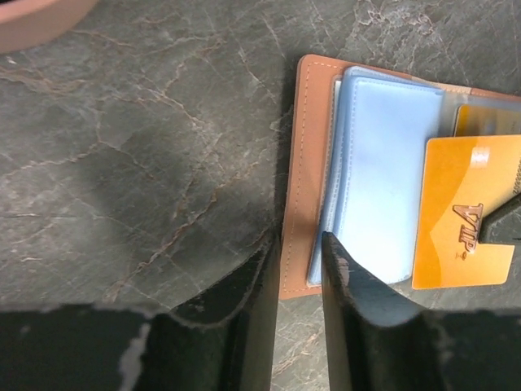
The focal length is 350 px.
lateral offset of the brown wallet at <320, 69> from the gripper fingers? Use a full sentence.
Relative to the jaws, the side-to-side position of the brown wallet at <320, 69> is 0.9 cm right.
How far are the pincers' tips from the gold card at <479, 167>? Use a full sentence.
The Euclidean distance from the gripper fingertips to the gold card at <479, 167> is 9.5 cm.
Compute the distance along the gripper's forward axis from the finger tips to the brown wallet at <320, 69>. Use a full sentence.
The forward distance from the fingertips along the approach axis to the brown wallet at <320, 69> is 4.9 cm.
